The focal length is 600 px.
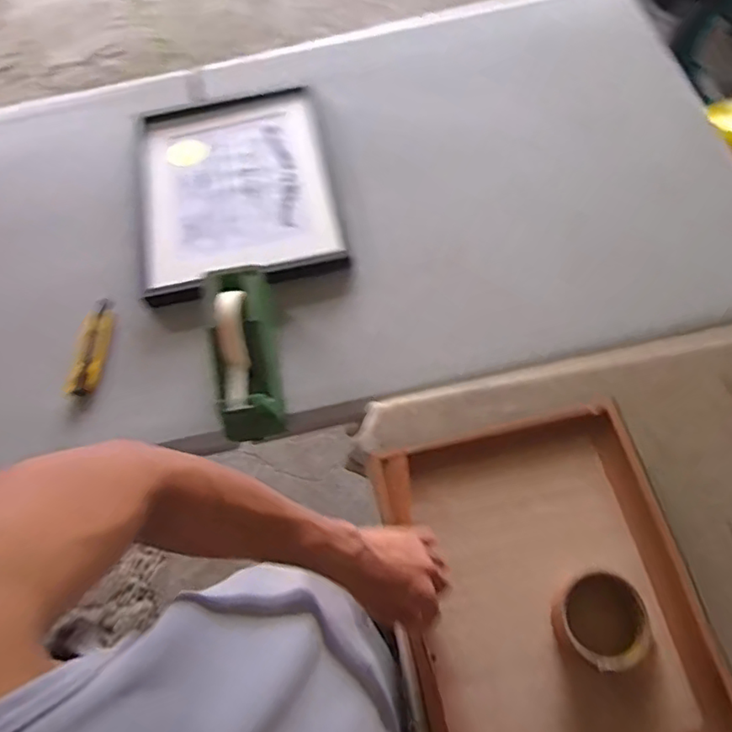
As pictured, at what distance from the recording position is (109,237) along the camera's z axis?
51.16 inches

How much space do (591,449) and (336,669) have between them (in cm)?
38.0

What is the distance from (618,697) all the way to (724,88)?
1.935 meters

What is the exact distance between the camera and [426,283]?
2.829 ft

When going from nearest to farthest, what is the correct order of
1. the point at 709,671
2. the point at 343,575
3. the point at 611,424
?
1. the point at 343,575
2. the point at 709,671
3. the point at 611,424

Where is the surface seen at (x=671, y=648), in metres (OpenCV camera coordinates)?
(0.308, 0.285, 0.607)

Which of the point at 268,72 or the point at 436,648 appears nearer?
the point at 436,648

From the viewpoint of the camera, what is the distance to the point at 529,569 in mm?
647

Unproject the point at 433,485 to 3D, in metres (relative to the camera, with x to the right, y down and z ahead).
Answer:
(0.077, 0.136, 0.679)

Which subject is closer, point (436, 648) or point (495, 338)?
point (436, 648)

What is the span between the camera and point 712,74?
6.069 feet

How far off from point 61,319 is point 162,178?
1.814 feet

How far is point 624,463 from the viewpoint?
678 millimetres

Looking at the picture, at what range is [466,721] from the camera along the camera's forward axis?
58.0cm

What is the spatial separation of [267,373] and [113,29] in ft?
7.796

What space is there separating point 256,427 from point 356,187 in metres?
0.414

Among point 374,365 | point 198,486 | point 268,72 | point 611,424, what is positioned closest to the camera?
point 198,486

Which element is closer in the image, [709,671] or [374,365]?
[709,671]

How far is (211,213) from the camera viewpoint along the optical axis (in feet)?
2.976

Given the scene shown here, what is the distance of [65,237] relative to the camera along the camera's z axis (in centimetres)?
128.0

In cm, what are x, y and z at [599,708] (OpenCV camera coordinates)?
(22.7, 33.2, 58.4)

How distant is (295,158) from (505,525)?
2.078 feet

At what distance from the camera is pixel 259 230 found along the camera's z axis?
894 millimetres
